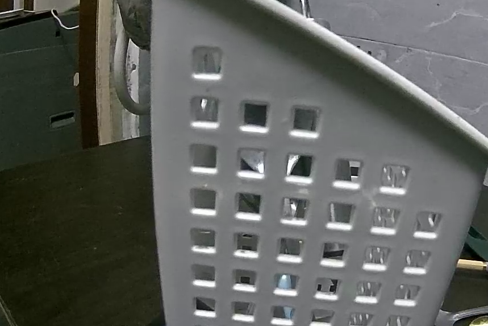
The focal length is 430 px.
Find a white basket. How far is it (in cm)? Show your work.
Position in the image: (317, 190)
Edges: (154, 188), (481, 184)
Size in pixels = √((481 − 154)² + (188 − 184)²) = 327 px
True size ≈ 7.2 cm
Distance = focal length × true size ÷ size in pixels = 430 × 7.2 ÷ 327 = 9.5 cm
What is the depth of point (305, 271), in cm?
9.8
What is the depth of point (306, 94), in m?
0.080
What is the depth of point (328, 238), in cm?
9.4
